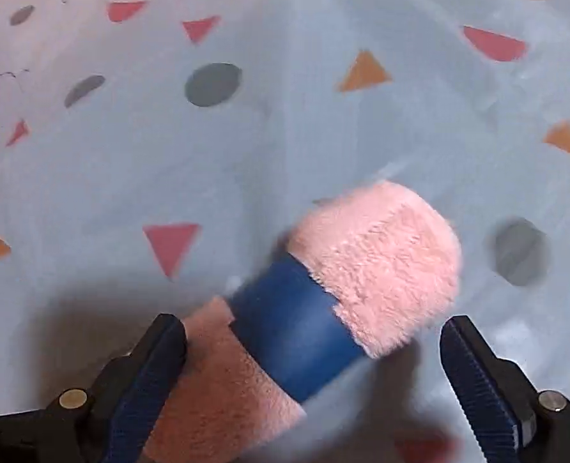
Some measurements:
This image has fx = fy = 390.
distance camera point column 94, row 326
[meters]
0.150 m
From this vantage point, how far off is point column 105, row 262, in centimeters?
16.2 cm
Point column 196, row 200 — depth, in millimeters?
168 mm
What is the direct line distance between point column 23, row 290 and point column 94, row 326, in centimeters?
4.9 cm
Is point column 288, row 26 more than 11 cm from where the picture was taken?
yes
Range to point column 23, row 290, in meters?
0.159 m
